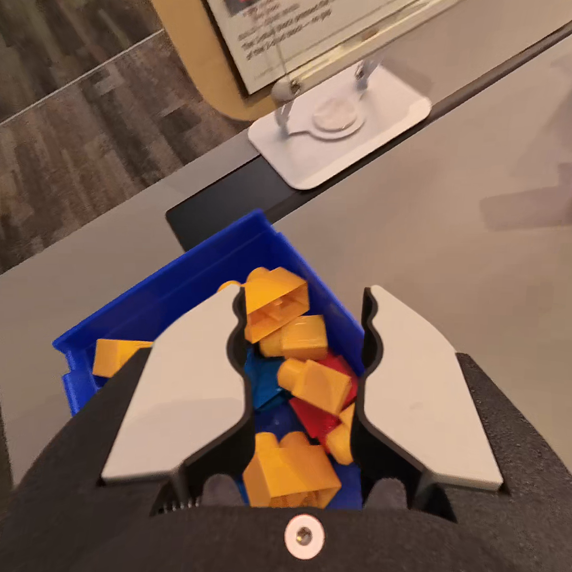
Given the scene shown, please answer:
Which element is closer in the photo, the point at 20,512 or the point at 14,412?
the point at 20,512

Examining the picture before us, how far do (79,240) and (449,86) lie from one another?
56.3 centimetres

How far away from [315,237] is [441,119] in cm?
24.0

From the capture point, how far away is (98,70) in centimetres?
226.4

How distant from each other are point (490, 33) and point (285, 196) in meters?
0.40

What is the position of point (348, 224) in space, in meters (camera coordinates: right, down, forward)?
(0.078, -0.072, 0.395)

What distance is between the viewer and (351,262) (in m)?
0.37

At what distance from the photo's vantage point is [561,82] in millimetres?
419

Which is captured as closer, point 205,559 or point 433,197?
point 205,559

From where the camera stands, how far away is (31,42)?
269.8 centimetres

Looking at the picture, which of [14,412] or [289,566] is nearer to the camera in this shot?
[289,566]

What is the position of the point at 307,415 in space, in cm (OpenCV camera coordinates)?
(2.0, 11.3, 27.3)

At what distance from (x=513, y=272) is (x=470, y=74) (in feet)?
1.04

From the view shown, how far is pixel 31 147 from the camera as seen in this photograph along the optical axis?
80.11 inches

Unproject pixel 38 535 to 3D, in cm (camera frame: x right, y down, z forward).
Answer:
(-3.9, 4.0, 5.2)

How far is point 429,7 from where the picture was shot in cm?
31.1

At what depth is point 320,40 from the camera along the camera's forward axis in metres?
0.31

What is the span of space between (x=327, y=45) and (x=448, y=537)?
0.37 meters

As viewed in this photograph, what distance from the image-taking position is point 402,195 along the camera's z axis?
396mm

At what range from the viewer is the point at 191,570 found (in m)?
0.04

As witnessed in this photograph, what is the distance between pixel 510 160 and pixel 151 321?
443mm
